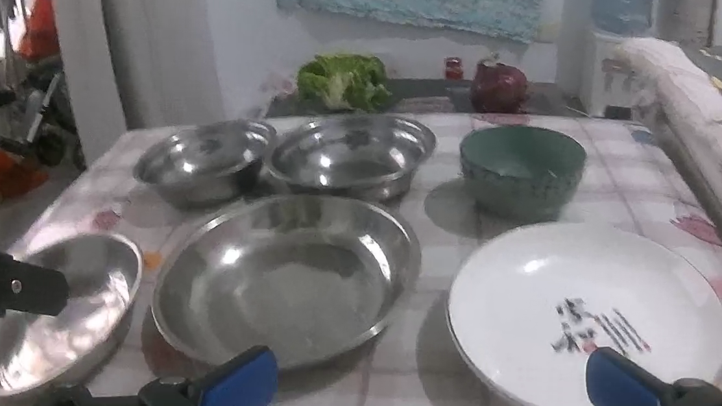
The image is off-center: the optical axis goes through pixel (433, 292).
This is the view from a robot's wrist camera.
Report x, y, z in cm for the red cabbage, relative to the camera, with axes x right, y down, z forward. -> 10.7, -24.0, 73.9
